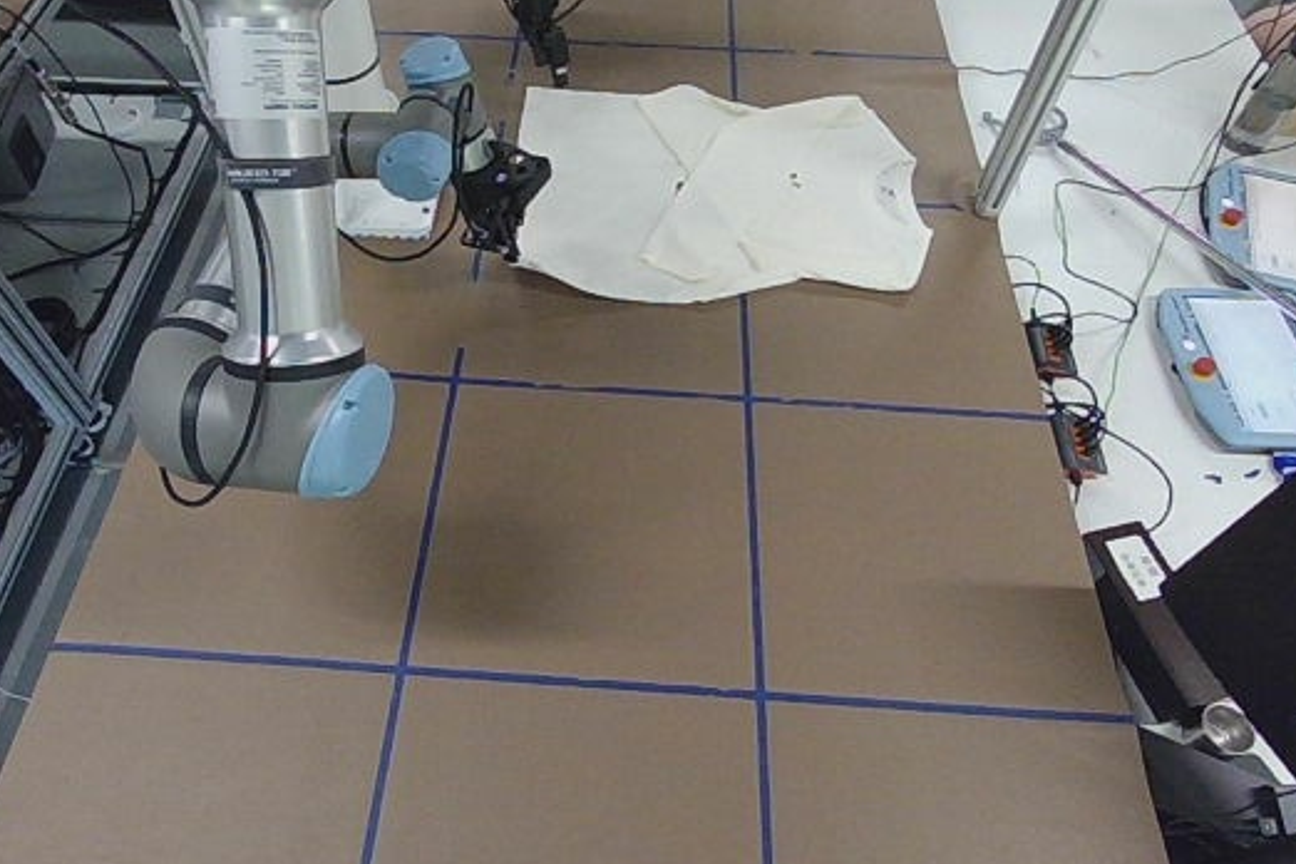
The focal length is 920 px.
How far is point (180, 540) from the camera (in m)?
1.117
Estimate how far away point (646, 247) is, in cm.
139.1
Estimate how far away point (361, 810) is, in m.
0.938
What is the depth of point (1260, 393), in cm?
134.9
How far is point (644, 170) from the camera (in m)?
1.495
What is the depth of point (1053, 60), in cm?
121.1
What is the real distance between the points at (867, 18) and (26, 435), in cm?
198.2
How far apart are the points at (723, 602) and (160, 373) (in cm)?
65.2
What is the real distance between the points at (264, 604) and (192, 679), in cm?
10.8
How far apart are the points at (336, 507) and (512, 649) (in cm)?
29.0
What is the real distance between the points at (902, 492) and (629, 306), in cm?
45.5
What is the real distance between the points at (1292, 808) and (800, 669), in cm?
53.3
